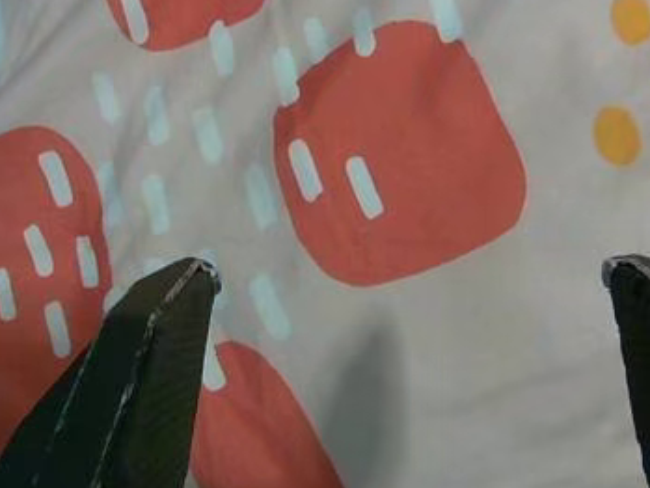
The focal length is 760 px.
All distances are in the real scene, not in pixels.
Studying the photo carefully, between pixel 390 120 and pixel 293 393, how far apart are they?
0.08 metres

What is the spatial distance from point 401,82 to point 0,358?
0.458 ft

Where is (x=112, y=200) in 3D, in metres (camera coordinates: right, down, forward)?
(-0.062, -0.013, 0.225)

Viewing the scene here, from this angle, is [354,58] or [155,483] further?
[354,58]

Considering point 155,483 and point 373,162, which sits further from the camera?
point 373,162

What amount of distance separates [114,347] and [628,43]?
16.6 cm

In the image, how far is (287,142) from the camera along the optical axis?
0.695 feet

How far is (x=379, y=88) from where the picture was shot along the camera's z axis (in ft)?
0.68

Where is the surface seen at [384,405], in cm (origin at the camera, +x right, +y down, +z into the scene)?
(1.5, 4.1, 19.6)

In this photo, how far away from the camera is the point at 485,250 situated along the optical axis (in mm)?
195

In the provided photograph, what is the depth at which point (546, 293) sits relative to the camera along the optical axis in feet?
0.62

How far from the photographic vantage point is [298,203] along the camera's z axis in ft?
0.69

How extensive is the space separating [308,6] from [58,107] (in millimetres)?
80

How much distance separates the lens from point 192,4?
225mm

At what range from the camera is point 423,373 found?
195mm

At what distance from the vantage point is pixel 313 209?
20.7 cm

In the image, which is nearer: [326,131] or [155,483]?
[155,483]

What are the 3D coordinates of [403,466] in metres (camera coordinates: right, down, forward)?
(0.020, 0.056, 0.194)

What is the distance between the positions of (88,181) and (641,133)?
0.16m

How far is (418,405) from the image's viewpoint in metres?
0.19

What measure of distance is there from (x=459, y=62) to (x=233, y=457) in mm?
121
